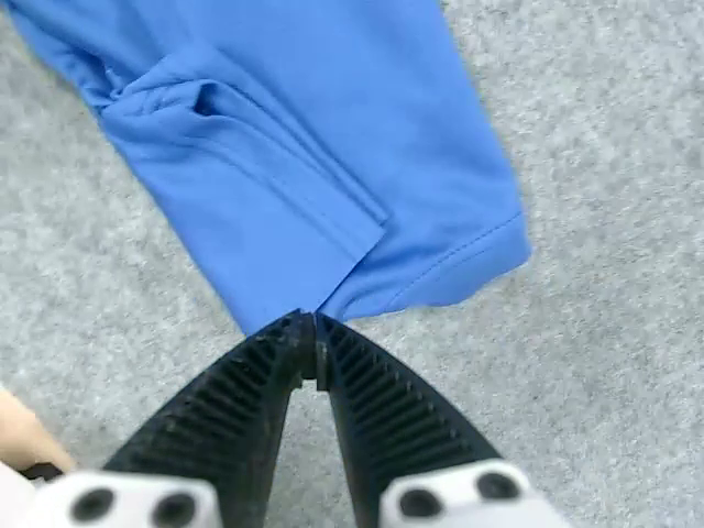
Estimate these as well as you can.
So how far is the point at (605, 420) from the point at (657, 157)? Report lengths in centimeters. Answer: Straight line: 15.1 cm.
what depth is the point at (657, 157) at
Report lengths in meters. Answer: That's 0.237 m.
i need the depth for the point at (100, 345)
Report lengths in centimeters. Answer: Maybe 24.7 cm.
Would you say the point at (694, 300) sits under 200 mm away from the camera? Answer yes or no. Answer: No
